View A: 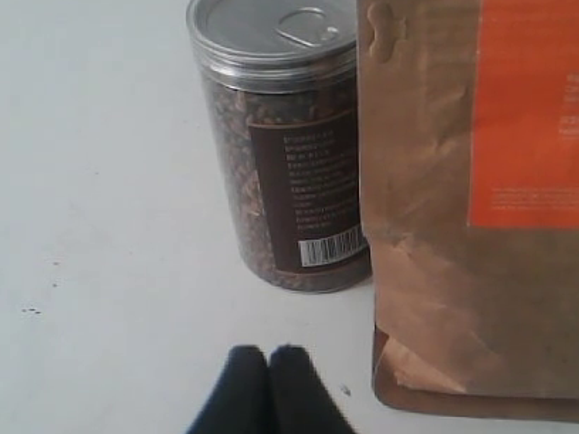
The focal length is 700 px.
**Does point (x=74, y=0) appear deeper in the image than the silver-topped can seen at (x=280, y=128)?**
Yes.

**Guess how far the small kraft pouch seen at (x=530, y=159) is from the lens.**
About 19.3 cm.

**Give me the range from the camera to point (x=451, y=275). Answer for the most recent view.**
About 22.4 cm.

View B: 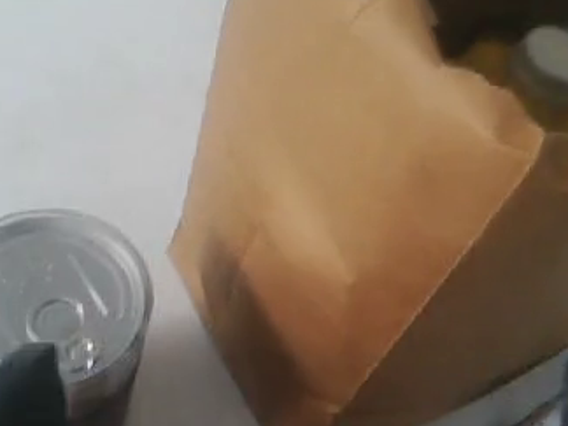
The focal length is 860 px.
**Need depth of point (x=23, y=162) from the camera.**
About 48.7 cm.

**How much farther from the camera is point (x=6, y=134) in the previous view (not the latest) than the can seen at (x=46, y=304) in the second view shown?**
11.6 cm.

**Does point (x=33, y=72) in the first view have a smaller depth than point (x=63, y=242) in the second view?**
No.

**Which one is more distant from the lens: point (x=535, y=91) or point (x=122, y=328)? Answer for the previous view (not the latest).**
Point (x=122, y=328).

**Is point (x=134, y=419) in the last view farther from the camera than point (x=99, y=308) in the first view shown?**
Yes.

